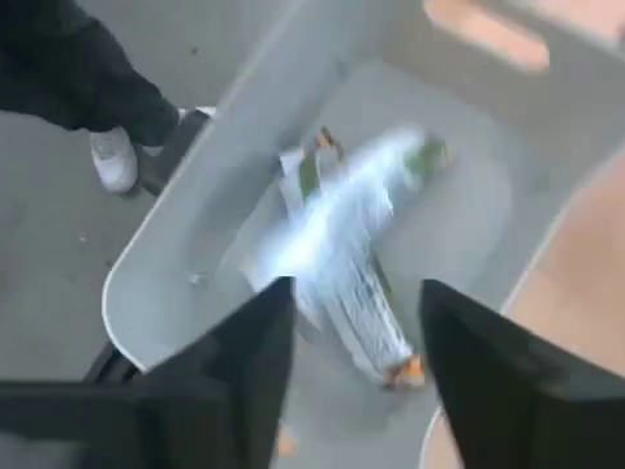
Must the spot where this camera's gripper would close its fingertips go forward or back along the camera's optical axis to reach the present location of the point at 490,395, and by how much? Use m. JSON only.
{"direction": "back", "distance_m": 0.037}

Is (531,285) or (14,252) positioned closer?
(531,285)

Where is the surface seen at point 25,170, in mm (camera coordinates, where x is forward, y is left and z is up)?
(1176, 800, 180)

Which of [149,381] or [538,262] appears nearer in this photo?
[149,381]

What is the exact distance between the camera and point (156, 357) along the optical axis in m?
0.174

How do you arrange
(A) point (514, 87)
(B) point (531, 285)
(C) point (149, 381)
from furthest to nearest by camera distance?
(B) point (531, 285), (A) point (514, 87), (C) point (149, 381)

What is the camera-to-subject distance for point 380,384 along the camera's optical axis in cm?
21.7

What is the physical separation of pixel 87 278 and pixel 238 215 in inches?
40.95

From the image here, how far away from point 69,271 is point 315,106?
3.611 feet

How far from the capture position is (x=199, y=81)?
1195mm

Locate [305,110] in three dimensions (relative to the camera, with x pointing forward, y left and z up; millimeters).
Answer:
(241, 4, 71)

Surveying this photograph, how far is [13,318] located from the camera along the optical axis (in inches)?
44.44

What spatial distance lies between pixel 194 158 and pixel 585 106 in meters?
0.159

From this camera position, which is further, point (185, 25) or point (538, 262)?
point (185, 25)

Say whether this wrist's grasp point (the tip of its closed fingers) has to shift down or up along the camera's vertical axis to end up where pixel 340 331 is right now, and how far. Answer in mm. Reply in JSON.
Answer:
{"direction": "down", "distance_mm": 31}

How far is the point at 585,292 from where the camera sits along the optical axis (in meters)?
0.214

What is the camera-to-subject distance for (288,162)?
237 mm

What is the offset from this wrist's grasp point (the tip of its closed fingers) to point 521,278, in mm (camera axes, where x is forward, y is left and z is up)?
(52, -69, 1)

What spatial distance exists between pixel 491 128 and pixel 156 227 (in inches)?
6.98

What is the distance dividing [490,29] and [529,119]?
0.222 ft

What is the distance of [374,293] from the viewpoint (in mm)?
207

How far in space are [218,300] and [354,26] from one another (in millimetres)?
165

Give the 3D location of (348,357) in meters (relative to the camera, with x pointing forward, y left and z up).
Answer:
(0.224, -0.019, -0.065)

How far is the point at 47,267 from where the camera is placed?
1132mm

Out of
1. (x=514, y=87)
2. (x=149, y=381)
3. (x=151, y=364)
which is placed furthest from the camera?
(x=514, y=87)

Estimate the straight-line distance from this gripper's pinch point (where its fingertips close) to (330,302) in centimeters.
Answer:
10.1

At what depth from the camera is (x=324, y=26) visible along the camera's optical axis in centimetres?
20.6
